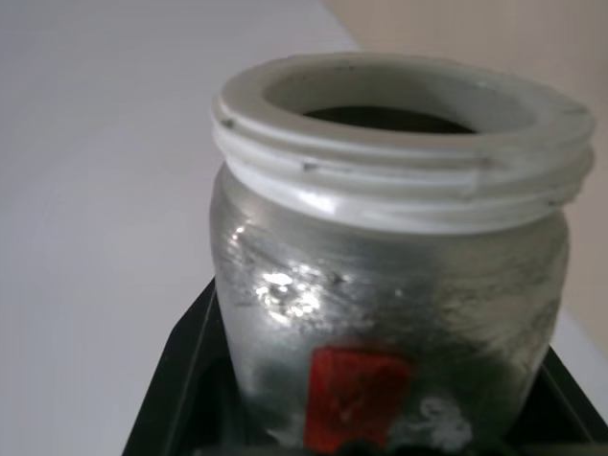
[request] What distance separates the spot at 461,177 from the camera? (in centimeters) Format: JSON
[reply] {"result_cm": 7.3}
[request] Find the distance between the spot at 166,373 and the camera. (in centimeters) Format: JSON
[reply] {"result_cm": 5.9}
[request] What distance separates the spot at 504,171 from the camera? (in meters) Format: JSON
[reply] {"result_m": 0.082}
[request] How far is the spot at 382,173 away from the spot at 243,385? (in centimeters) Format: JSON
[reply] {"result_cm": 4.5}
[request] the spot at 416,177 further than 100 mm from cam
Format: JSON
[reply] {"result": false}
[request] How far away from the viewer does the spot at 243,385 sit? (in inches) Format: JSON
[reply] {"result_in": 2.4}
